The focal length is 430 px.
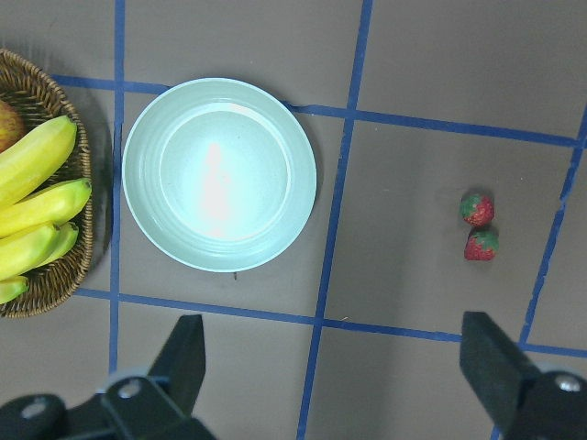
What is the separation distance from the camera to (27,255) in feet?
1.305

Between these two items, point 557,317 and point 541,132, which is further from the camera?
point 557,317

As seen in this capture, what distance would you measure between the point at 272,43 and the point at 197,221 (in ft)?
0.648

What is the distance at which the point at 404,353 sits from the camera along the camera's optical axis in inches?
19.87

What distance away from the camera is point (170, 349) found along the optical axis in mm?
119

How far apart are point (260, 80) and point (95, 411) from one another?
38.1cm

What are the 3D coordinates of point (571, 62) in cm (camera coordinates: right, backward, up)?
(26.7, -42.0, 15.3)

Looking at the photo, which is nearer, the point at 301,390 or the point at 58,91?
the point at 58,91

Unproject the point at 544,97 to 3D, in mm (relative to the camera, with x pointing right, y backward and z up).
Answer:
(244, -429, 121)

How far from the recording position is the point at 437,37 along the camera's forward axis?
1.367ft

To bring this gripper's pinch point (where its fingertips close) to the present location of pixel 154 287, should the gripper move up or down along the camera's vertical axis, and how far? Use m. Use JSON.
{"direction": "down", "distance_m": 0.040}

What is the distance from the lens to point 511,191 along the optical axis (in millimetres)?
454

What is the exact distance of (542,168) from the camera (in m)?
0.447

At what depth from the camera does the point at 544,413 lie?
8.6cm

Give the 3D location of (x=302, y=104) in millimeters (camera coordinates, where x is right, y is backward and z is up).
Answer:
(1, -435, 115)

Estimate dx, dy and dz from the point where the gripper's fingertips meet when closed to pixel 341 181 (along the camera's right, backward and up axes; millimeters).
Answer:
(32, -295, 78)

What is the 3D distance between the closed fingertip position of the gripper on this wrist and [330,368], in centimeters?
38.0

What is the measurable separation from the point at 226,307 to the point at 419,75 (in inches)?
12.82

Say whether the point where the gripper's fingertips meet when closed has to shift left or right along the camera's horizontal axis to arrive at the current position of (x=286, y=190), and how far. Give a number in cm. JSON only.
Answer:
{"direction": "left", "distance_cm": 2.6}

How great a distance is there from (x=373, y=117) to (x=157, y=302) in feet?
1.039

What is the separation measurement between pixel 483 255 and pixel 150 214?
34.9 cm

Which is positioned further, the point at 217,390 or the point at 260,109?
the point at 217,390

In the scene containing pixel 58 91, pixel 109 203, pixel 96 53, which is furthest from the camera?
pixel 109 203

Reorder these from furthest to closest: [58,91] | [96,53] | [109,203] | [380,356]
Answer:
[380,356] → [109,203] → [96,53] → [58,91]

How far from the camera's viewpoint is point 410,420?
52.8 cm

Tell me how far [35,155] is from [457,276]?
0.441 m

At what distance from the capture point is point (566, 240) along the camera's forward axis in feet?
1.531
